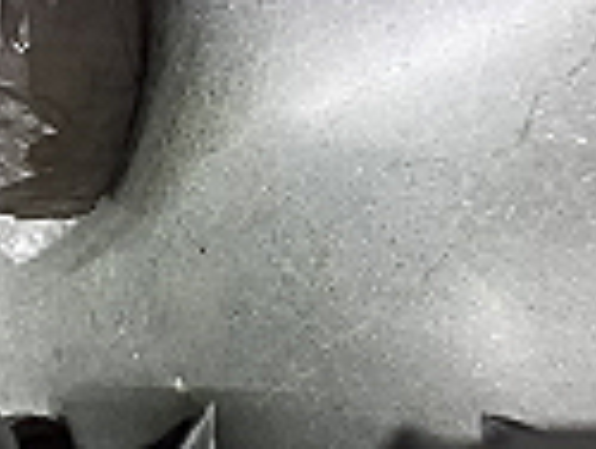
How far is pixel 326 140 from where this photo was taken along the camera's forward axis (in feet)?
1.253

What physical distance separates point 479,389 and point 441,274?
0.090 m

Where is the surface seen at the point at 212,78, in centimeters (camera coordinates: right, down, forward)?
(-8.8, -15.0, 44.1)

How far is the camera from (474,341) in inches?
13.01

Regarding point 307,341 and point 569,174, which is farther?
point 307,341

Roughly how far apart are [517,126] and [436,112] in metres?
0.057

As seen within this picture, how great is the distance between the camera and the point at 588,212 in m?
0.286

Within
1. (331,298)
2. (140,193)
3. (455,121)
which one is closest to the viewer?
(455,121)

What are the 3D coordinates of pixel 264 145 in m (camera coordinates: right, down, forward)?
(-0.032, -0.076, 0.416)

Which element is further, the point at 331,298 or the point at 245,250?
the point at 245,250

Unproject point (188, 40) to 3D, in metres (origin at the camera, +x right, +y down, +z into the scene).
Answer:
(-0.116, -0.195, 0.454)

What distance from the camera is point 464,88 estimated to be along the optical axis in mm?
319

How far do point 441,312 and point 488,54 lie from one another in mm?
194

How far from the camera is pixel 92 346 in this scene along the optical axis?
0.599m

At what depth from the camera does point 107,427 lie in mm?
598

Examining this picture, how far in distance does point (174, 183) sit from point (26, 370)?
0.490 meters

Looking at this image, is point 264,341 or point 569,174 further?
point 264,341

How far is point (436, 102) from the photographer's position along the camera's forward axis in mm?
331

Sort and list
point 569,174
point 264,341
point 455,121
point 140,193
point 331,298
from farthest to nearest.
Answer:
point 140,193, point 264,341, point 331,298, point 455,121, point 569,174

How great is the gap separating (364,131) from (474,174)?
0.094 metres

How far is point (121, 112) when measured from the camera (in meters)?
0.452

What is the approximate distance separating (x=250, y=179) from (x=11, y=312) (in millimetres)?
567

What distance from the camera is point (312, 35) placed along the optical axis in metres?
0.380
